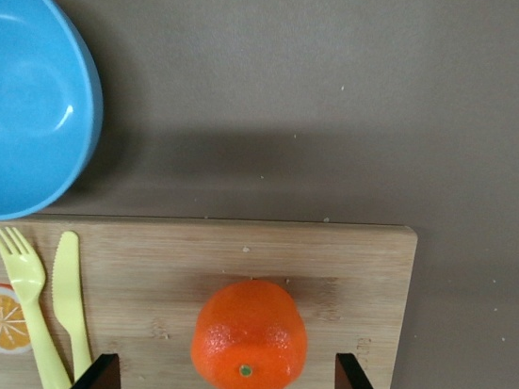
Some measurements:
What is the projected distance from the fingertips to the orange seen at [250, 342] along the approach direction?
Something like 3.8 centimeters.
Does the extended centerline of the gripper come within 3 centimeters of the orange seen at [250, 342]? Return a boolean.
True
